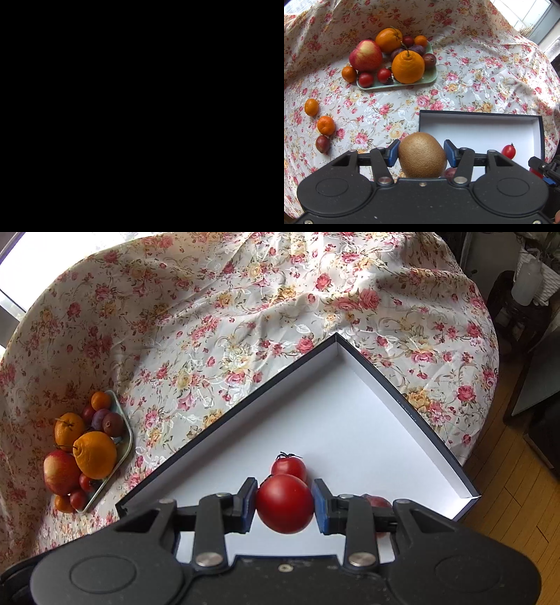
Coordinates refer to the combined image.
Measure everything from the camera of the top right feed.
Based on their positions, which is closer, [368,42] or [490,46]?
[368,42]

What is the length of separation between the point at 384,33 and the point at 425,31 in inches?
4.65

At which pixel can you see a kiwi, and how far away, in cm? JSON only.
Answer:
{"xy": [422, 155], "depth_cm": 11.1}

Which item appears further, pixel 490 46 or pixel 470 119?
pixel 490 46

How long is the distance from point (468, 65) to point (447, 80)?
3.20 inches

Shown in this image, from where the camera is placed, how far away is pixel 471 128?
25.3cm

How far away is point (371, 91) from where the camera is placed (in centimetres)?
27.0

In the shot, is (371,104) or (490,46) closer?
(371,104)

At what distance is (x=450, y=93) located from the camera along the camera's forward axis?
0.28m

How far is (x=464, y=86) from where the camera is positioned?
0.29m

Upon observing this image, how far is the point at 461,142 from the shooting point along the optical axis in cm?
24.4

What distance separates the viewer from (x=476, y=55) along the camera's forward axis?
1.085 ft

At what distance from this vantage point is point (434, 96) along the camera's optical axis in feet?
0.90

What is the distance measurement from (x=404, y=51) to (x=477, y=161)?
8.68 inches

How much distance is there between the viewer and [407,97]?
0.890 feet

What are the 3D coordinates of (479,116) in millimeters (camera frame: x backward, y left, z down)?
(-241, -112, 10)

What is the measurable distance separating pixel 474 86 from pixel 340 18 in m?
0.38

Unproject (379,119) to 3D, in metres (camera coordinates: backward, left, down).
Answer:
(-0.251, 0.088, 0.015)
